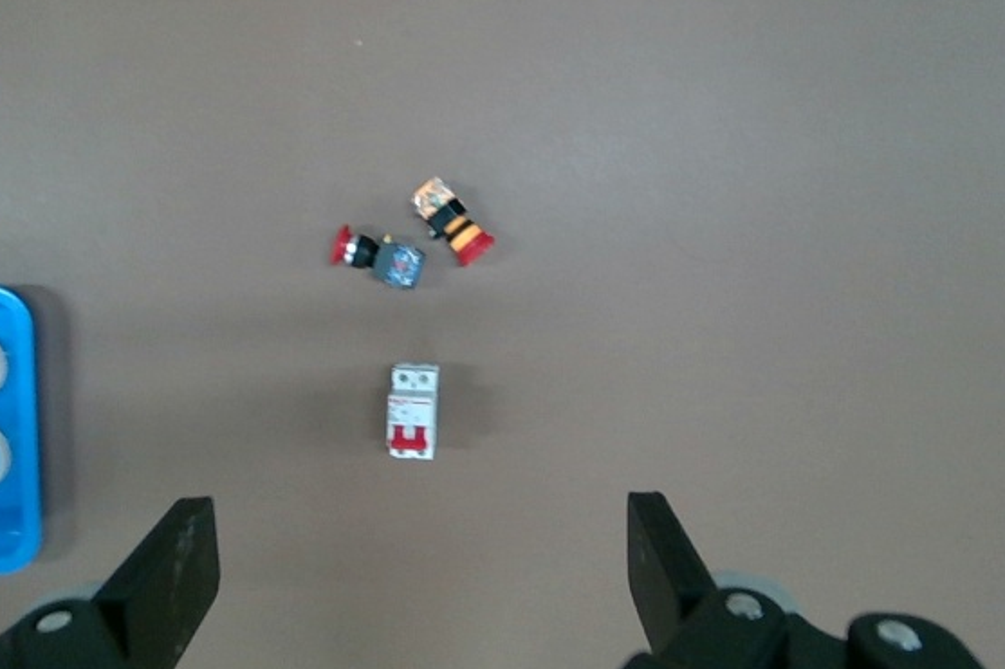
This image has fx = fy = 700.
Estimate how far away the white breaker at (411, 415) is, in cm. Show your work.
Actual span ≈ 7.7 cm
Edge pixels: (410, 458), (414, 364)
Span in the image = √((414 − 410)² + (458 − 364)²) = 94 px
Distance = focal length × actual span / span in the image = 700 × 7.7 / 94 = 57.3 cm
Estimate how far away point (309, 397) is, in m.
0.642
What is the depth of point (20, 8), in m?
0.631
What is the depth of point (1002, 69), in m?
0.603
